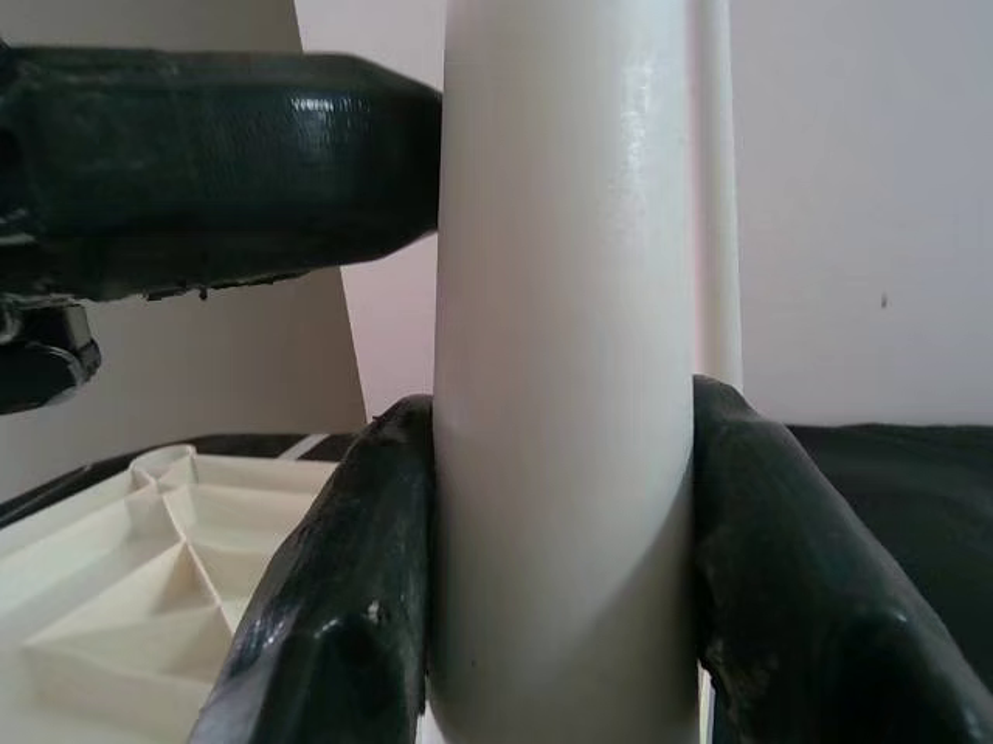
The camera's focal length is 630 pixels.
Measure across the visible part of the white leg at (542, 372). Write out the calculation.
Actual size ≈ 2.9 cm
Edge pixels: (436, 372), (691, 372)
Size in the image = 691 - 436 = 255 px
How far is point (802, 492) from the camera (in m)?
0.06
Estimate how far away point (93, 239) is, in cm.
6.0
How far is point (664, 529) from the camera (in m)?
0.07
